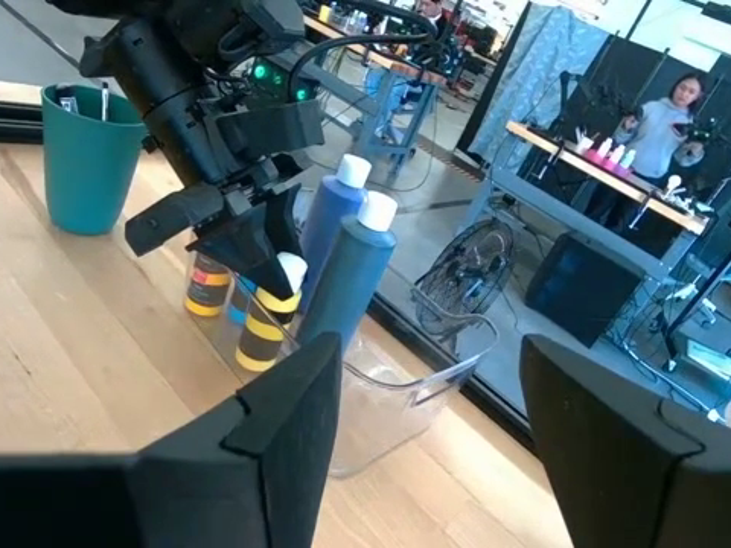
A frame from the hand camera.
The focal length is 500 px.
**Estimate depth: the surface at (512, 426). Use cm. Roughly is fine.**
about 47 centimeters

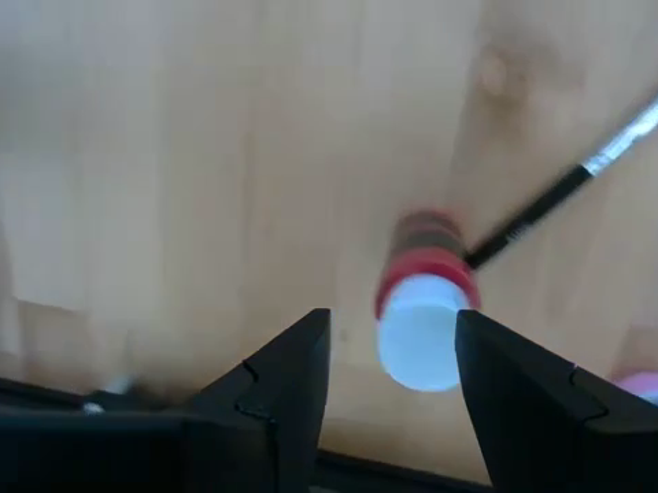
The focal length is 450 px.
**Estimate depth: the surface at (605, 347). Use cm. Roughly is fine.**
about 20 centimeters

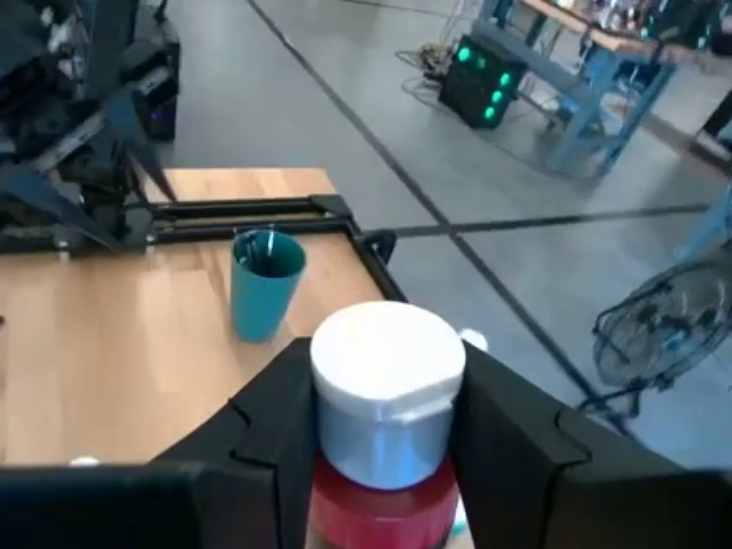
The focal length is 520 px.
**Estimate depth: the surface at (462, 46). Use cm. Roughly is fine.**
about 363 centimeters

